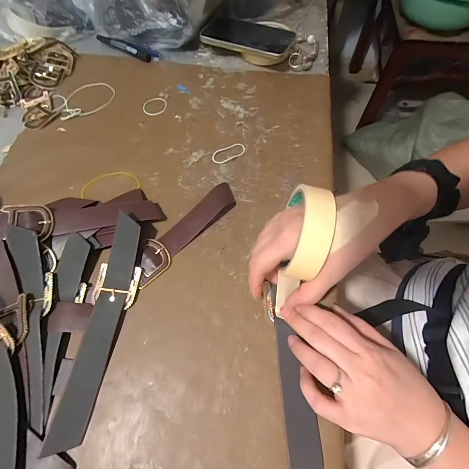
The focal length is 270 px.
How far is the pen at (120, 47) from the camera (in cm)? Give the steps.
Edges: (96, 35), (151, 58)
Actual size across the view ≈ 11.0 cm
Size in the image = √((151 − 96)² + (58 − 35)²) = 60 px
Depth = focal length × actual size / size in the image = 270 × 11.0 / 60 = 49.5 cm
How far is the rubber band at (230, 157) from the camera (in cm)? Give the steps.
Edges: (211, 160), (245, 148)
Actual size across the view ≈ 5.2 cm
Size in the image = √((245 − 211)² + (160 − 148)²) = 36 px
Depth = focal length × actual size / size in the image = 270 × 5.2 / 36 = 39.0 cm
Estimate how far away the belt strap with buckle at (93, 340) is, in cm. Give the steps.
Edges: (135, 221), (58, 453)
Actual size across the view ≈ 25.0 cm
Size in the image = √((135 − 58)² + (453 − 221)²) = 244 px
Depth = focal length × actual size / size in the image = 270 × 25.0 / 244 = 27.7 cm
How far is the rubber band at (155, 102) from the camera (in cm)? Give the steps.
Edges: (142, 106), (167, 106)
Actual size across the view ≈ 4.0 cm
Size in the image = 167 − 142 = 25 px
Depth = focal length × actual size / size in the image = 270 × 4.0 / 25 = 43.2 cm
